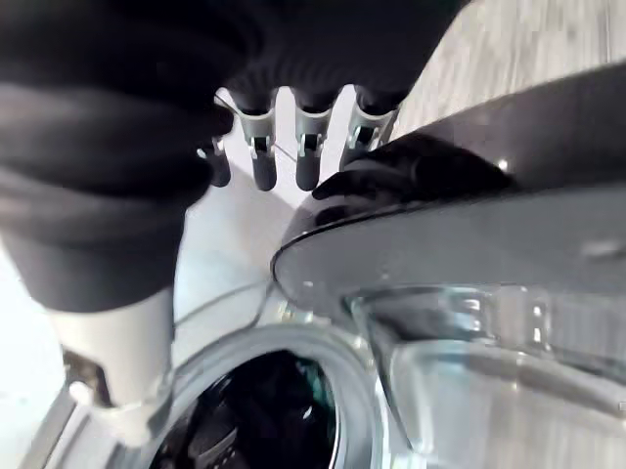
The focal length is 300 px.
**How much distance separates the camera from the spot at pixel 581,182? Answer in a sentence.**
The range from the camera to the spot at pixel 581,182 is 2.4 in.

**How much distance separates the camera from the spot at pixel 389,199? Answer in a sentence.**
The range from the camera to the spot at pixel 389,199 is 3.7 in.

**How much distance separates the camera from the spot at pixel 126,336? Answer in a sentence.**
The range from the camera to the spot at pixel 126,336 is 3.0 in.

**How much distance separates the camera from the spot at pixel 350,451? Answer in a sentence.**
The range from the camera to the spot at pixel 350,451 is 20.1 in.

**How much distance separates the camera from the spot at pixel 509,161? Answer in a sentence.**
The range from the camera to the spot at pixel 509,161 is 2.9 in.

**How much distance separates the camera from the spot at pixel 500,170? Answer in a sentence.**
The range from the camera to the spot at pixel 500,170 is 2.9 in.

